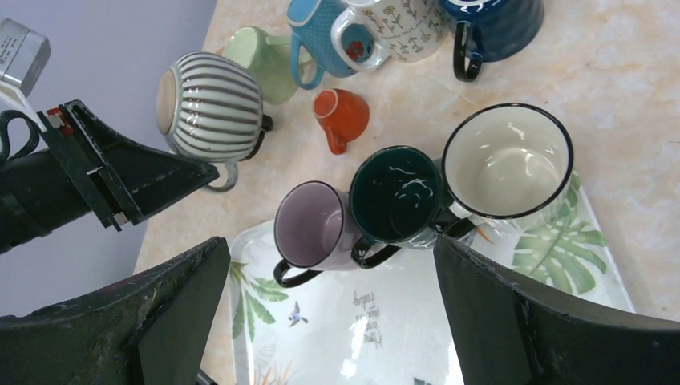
What's the z-distance of the orange cup at pixel 341,107 from the camera?
Answer: approximately 41.2 cm
The dark blue mug at pixel 494,26 sideways from the fingers: how far?
Answer: right by 14.9 cm
What is the forward (approach-axis) distance from the jaw tips to the dark blue mug at pixel 494,26?
Answer: approximately 24.7 cm
Determine the axial distance between the fingertips and the handle at pixel 466,74.
Answer: approximately 26.2 cm
The handle at pixel 466,74, relative to the gripper: left side or right side?
Answer: right
